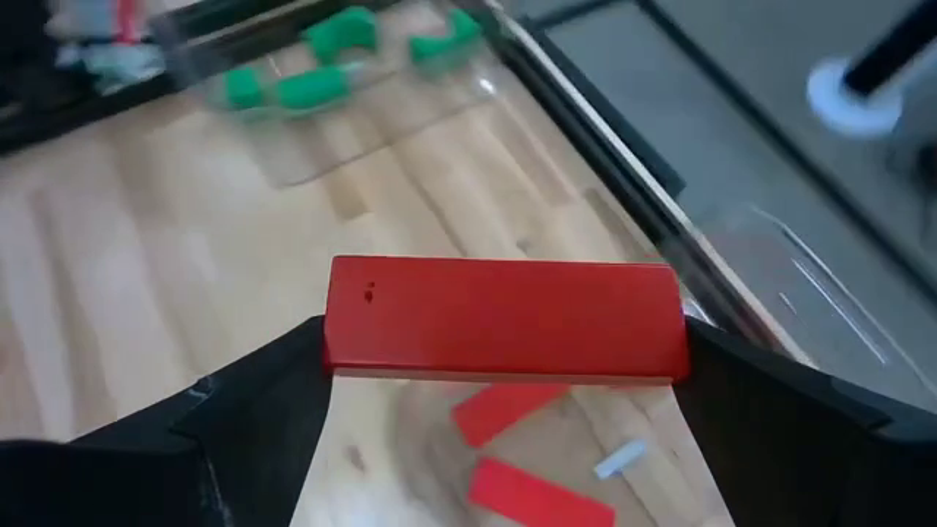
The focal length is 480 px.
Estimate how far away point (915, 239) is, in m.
1.365
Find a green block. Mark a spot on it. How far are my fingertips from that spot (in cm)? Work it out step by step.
Where the fingertips would meet: pixel (512, 340), depth ≈ 10.9 cm
Green block: pixel (346, 31), depth ≈ 43.8 cm
Forward = object depth - fingertip depth = 43.8 - 10.9 = 32.9 cm
Right of the fingertips ≈ -12.1 cm
Down from the fingertips ≈ -22.9 cm
Total distance = √(forward² + right² + down²) = √(32.9² + (-12.1)² + (-22.9)²) = 41.9 cm
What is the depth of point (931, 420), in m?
0.063
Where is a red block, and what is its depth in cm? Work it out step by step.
Position in the image: (431, 316)
Opposite edges: (327, 316), (682, 325)
Apparent size = √((682 - 327)² + (325 - 316)²) = 355 px
Physical size ≈ 7.2 cm
Depth = focal length × physical size / apparent size = 480 × 7.2 / 355 = 9.7 cm
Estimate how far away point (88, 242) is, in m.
0.373
